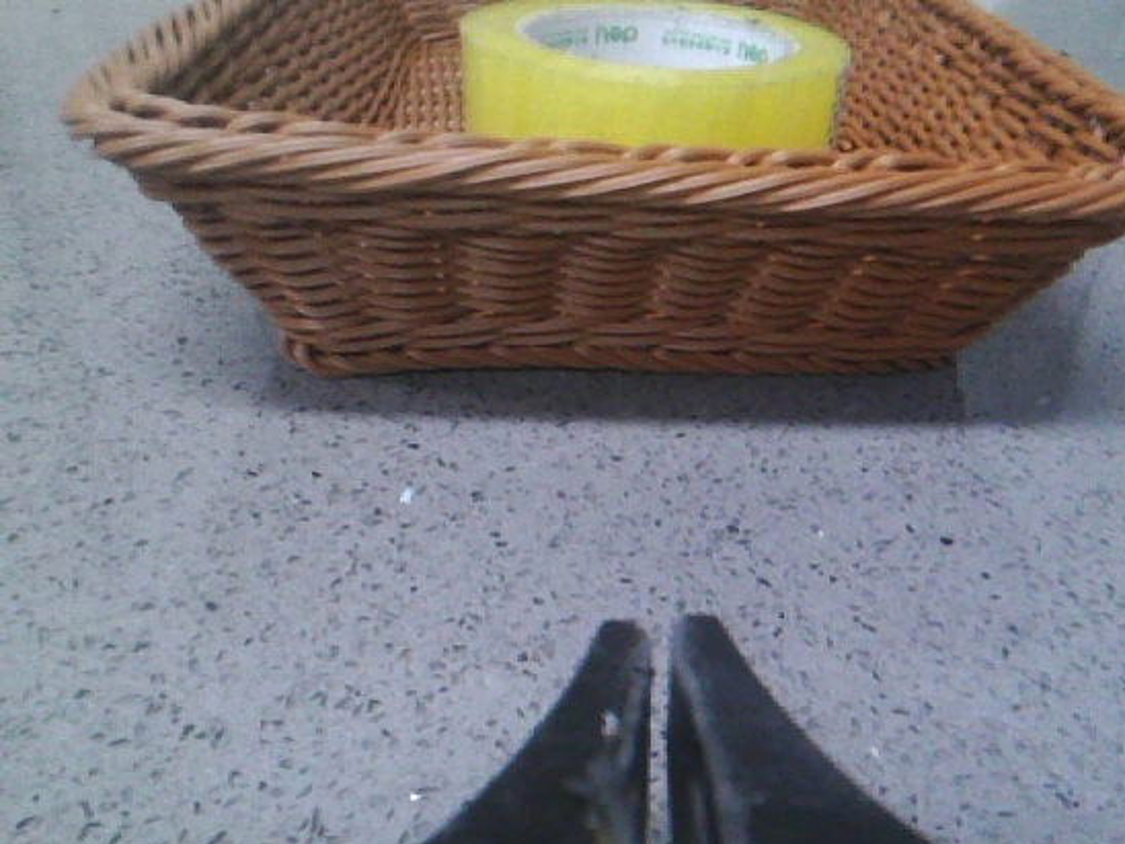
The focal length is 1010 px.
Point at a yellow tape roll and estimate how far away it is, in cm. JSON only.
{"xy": [651, 74], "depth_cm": 25.1}
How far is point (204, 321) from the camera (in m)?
0.27
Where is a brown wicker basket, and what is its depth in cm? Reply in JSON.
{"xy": [618, 235], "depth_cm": 20.8}
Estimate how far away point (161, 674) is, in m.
0.17
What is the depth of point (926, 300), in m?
0.24
